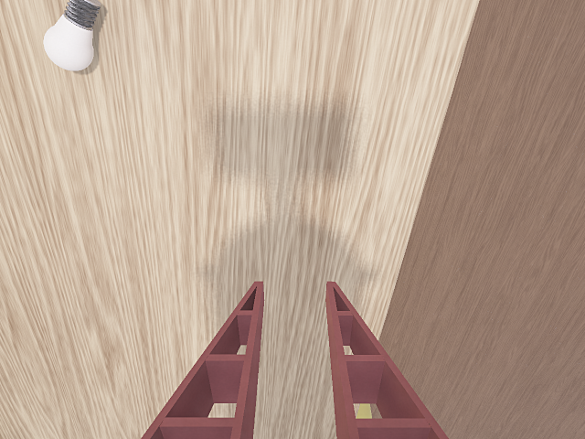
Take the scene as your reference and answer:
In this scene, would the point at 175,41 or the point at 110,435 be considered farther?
the point at 110,435

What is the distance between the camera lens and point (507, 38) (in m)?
0.955

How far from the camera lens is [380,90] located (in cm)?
20.6

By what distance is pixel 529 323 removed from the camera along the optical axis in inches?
56.49

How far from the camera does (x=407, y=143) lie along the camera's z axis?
22.1 cm

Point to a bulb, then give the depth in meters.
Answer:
(73, 36), 0.182 meters

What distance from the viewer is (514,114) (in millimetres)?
1048

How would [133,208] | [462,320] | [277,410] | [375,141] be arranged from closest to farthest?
[375,141], [133,208], [277,410], [462,320]

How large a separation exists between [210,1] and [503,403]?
207.2 centimetres

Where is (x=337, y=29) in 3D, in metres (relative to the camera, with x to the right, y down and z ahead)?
(0.025, -0.103, 0.192)

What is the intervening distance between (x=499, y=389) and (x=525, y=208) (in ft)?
3.102

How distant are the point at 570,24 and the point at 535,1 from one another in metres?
0.120

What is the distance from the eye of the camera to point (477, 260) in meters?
1.299

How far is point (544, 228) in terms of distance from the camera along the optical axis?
122.5cm

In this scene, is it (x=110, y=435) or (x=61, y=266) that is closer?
(x=61, y=266)

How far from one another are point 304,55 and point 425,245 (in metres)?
1.192

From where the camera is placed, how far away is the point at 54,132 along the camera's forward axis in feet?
0.743

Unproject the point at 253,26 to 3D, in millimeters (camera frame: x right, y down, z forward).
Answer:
(-21, -105, 193)
